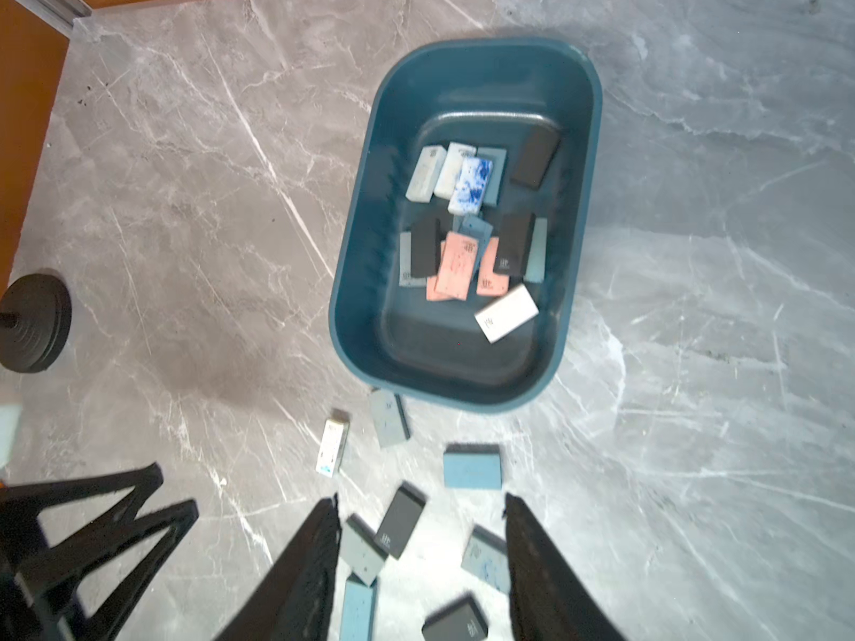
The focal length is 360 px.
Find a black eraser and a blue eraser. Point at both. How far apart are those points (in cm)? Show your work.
Black eraser: at (541, 143), depth ≈ 29.3 cm
Blue eraser: at (473, 470), depth ≈ 27.8 cm
Difference across the image ≈ 24.9 cm
Depth difference = 29.3 - 27.8 = 1.5 cm
Straight-line distance = sqrt(difference across the image^2 + depth difference^2) = sqrt(24.9^2 + 1.5^2) = 24.9 cm
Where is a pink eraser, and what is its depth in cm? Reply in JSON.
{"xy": [462, 248], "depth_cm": 27.0}
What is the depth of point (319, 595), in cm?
7.9
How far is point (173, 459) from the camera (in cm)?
36.7
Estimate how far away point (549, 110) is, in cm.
29.2
